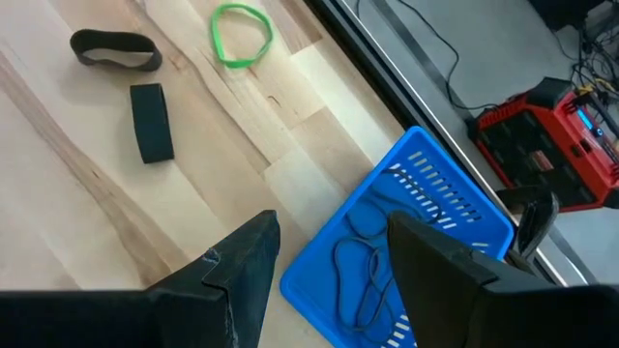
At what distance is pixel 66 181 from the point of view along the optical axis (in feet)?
0.657

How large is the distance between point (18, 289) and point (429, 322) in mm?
223

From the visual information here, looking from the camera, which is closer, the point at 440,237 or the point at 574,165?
the point at 440,237

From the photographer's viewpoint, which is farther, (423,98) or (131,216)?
(423,98)

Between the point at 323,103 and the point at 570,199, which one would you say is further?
the point at 570,199

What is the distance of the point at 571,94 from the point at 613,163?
29.5cm

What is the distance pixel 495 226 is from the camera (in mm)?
240

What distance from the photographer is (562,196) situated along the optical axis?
4.162ft

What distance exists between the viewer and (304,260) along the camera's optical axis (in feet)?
0.614

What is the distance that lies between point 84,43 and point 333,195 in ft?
0.677

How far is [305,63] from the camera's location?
0.925 feet

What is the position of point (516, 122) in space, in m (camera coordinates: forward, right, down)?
(1.249, 0.836, -0.194)

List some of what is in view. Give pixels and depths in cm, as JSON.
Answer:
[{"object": "blue basket", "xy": [462, 215], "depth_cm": 25.5}]

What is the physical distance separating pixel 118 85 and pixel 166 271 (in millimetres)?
136

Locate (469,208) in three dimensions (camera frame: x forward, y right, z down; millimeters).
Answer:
(246, 127, 29)

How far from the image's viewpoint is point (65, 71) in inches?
8.52

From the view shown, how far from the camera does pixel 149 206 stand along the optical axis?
212 millimetres

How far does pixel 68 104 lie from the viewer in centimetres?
21.2
